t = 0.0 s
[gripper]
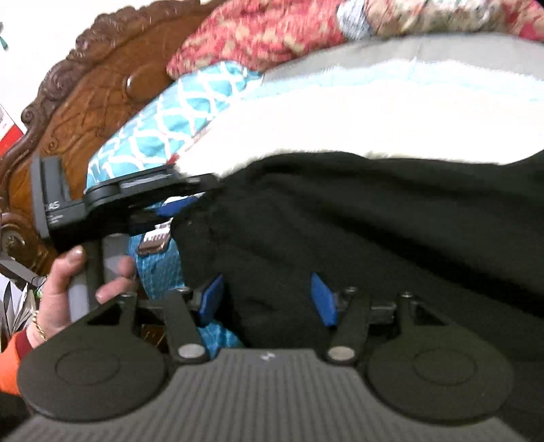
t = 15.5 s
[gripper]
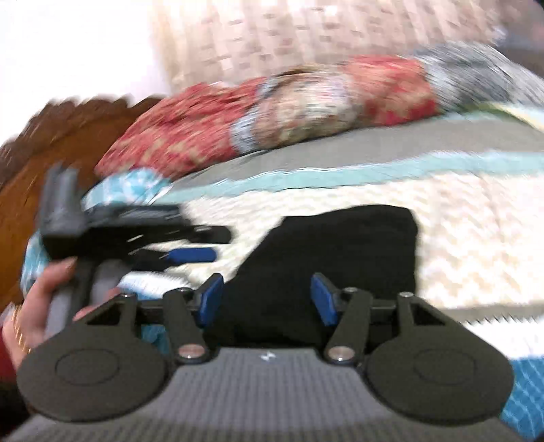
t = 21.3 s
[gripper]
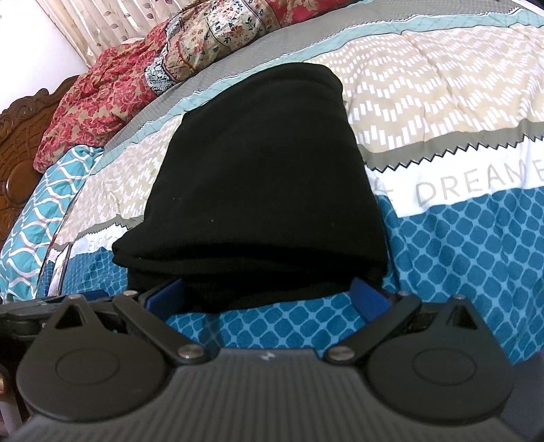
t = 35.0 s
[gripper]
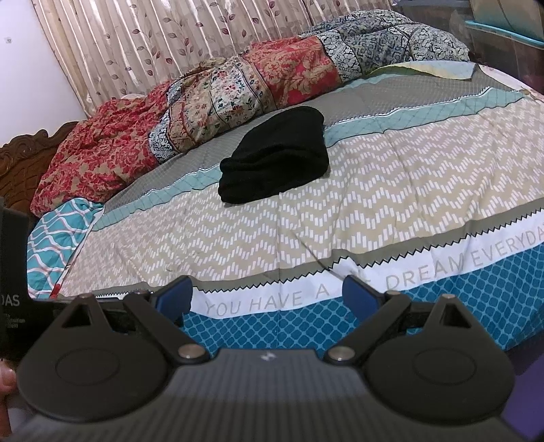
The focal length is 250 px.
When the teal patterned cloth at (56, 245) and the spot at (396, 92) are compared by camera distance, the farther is the teal patterned cloth at (56, 245).
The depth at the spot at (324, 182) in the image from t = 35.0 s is 41.3 centimetres.
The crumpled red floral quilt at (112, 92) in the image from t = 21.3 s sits 76.2 centimetres from the camera.
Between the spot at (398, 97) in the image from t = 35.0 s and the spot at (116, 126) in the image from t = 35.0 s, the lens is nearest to the spot at (398, 97) in the image from t = 35.0 s.
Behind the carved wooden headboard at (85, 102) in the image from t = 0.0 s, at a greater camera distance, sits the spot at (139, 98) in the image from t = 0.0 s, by 13.6 centimetres.
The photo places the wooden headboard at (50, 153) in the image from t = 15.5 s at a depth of 76.3 centimetres.
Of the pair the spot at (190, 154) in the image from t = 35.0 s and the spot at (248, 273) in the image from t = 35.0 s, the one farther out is the spot at (190, 154) in the image from t = 35.0 s.
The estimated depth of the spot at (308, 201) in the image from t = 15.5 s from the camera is 46.9 centimetres.
